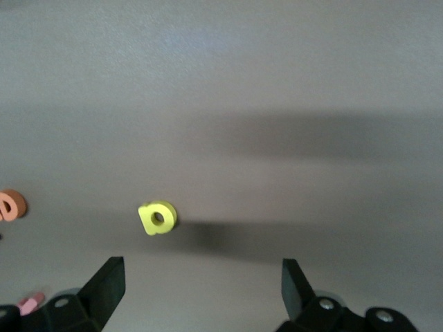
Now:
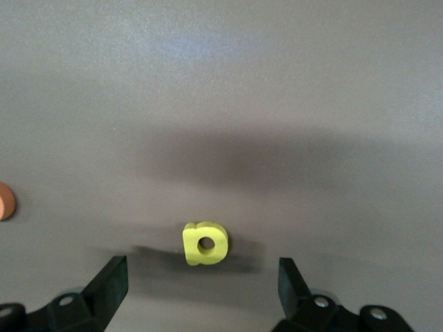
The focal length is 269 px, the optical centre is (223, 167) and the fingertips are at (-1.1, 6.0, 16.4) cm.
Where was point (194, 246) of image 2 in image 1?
[149, 220]
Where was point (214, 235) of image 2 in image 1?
[162, 210]
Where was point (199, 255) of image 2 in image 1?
[154, 226]
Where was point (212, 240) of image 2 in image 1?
[161, 214]
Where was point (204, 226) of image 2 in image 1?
[154, 204]
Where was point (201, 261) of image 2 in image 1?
[156, 231]
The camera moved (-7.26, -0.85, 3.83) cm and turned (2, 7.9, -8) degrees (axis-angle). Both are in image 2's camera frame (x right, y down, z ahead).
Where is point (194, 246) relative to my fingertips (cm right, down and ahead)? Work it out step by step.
Same point in image 1: (149, 220)
Lens distortion: small
Corrected for the turn = (149, 220) rotated by (-2, -7.9, 8) degrees = (99, 219)
Parallax in x = 99 - 194 = -95 px
Pixels from centre = 99 - 223 = -124 px
Depth = (focal length * move right - pixels from centre * move ahead) / parallax = (269 * (-7.26) - (-124) * 3.83) / (-95) = (-1952.94 - (-474.92)) / (-95) = -1478.02 / (-95) = 15.6 cm
Right of the camera = (x - centre x) * depth / focal length = (194 - 223) * 15.6 / 269 = -1.7 cm
Down from the camera = (y - centre y) * depth / focal length = (246 - 167) * 15.6 / 269 = 4.6 cm
Offset = (right, down, depth) - fingertips = (-1.7, 4.6, 15.6) - (-1.1, 6.0, 16.4) = (-0.6, -1.4, -0.8) cm
Between the fingers? maybe
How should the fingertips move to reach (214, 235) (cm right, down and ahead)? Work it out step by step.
Same point in image 1: (162, 210)
Lens distortion: small
Corrected for the turn = (162, 210) rotated by (-2, -7.9, 8) degrees = (115, 210)
Parallax in x = 115 - 214 = -99 px
Pixels from centre = 115 - 223 = -108 px
Depth = (focal length * move right - pixels from centre * move ahead) / parallax = (269 * (-7.26) - (-108) * 3.83) / (-99) = (-1952.94 - (-413.64)) / (-99) = -1539.3 / (-99) = 15.5 cm
Right of the camera = (x - centre x) * depth / focal length = (214 - 223) * 15.5 / 269 = -0.5 cm
Down from the camera = (y - centre y) * depth / focal length = (235 - 167) * 15.5 / 269 = 3.9 cm
Offset = (right, down, depth) - fingertips = (-0.5, 3.9, 15.5) - (-1.1, 6.0, 16.4) = (0.6, -2.1, -0.9) cm
Between the fingers? no
